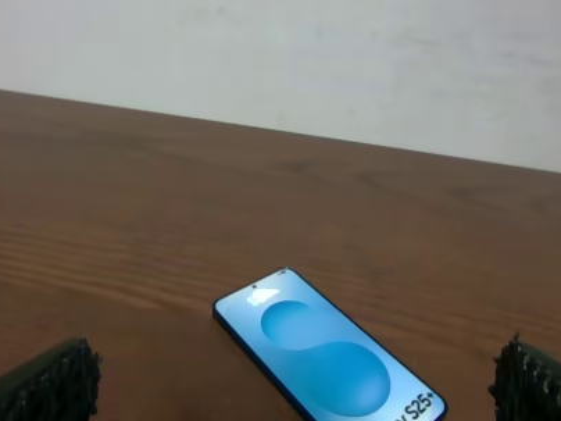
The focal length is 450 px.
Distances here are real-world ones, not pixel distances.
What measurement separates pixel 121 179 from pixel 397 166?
1.066 ft

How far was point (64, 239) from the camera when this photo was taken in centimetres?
38.0

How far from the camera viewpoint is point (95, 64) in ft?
1.97

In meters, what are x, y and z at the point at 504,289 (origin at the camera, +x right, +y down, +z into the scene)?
(0.193, 0.068, 0.379)

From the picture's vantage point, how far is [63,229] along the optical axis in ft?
1.28

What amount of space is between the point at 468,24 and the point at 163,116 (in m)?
0.41

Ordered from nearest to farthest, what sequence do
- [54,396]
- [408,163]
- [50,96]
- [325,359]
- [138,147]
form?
1. [54,396]
2. [325,359]
3. [138,147]
4. [408,163]
5. [50,96]

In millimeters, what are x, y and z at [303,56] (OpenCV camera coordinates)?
(29, -192, 560)

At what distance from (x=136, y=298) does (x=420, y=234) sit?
265mm

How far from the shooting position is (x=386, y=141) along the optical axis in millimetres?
603

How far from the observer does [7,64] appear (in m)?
0.61

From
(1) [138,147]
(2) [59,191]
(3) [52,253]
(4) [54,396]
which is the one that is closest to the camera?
(4) [54,396]

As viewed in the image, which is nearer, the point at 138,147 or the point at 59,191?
the point at 59,191

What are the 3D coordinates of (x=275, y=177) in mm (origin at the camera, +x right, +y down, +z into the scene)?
(-5, -37, 506)

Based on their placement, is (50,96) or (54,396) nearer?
(54,396)

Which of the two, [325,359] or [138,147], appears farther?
[138,147]

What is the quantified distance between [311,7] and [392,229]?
28.5cm

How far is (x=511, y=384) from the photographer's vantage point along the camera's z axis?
0.09 meters

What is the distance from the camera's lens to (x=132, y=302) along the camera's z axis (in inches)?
12.94

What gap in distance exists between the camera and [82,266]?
13.97 inches

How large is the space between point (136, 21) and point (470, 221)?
46.2 centimetres

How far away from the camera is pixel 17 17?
581 mm

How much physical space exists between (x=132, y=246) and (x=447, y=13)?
0.43 m
